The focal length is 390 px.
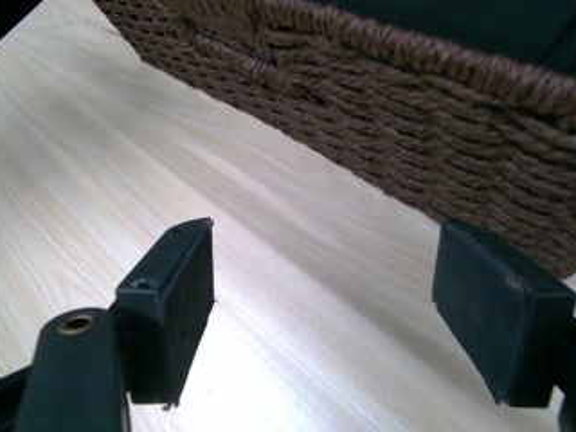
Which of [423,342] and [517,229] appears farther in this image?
[423,342]

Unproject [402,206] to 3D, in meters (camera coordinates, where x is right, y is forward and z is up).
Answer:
(0.066, 0.227, 0.006)

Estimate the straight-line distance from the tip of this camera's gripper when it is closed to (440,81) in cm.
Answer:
6.2

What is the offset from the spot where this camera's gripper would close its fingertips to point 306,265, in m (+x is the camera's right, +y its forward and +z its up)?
(0.003, 0.115, -0.022)

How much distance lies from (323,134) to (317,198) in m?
0.042

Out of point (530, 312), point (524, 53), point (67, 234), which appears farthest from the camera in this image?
point (67, 234)

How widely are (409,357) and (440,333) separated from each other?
0.019 metres

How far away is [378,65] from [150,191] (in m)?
0.207

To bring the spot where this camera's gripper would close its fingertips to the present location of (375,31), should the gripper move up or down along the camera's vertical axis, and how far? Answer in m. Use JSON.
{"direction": "up", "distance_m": 0.065}

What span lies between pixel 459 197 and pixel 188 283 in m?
0.138

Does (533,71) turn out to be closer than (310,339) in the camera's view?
Yes

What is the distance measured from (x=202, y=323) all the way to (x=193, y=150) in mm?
223

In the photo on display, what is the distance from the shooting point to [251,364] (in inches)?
8.36

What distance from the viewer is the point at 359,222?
0.757ft

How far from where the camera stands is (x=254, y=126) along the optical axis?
288mm

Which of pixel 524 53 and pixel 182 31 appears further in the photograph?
pixel 182 31

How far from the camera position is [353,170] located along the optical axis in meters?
0.234

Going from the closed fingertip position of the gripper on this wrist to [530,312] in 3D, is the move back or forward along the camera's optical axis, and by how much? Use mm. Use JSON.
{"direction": "back", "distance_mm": 53}

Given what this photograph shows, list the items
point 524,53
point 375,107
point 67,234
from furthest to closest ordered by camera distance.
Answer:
point 67,234 > point 524,53 > point 375,107

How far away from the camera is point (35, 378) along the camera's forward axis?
5.5cm

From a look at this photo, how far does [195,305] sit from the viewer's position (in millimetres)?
87

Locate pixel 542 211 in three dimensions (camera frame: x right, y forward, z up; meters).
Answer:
(0.093, 0.142, 0.002)

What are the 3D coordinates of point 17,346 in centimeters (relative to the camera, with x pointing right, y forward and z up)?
(-18.3, 26.2, -8.8)

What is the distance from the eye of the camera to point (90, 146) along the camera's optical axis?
0.332 metres

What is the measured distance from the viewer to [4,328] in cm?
27.2

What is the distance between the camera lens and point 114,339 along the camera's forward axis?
63 millimetres

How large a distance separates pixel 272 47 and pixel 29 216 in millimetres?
260
